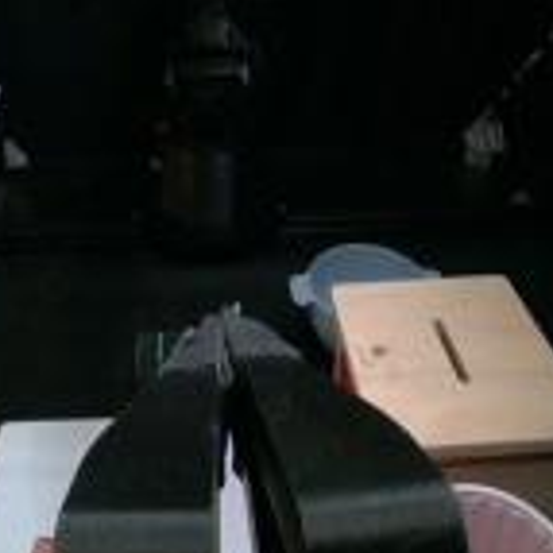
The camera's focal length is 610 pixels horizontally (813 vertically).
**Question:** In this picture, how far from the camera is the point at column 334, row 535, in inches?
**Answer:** 2.9 inches.

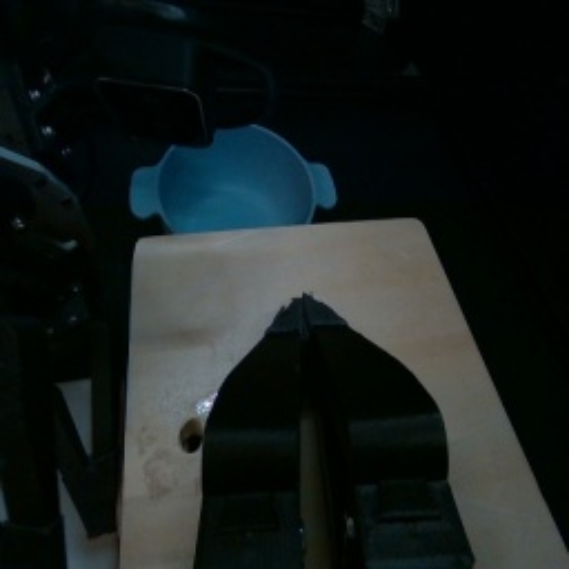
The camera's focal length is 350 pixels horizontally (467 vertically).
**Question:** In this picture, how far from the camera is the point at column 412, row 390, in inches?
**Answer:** 3.2 inches.

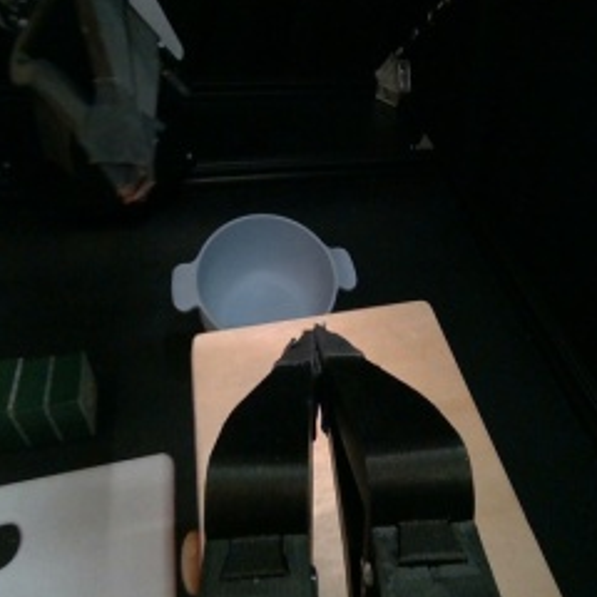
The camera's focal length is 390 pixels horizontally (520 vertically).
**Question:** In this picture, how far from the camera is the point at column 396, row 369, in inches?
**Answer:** 8.5 inches.

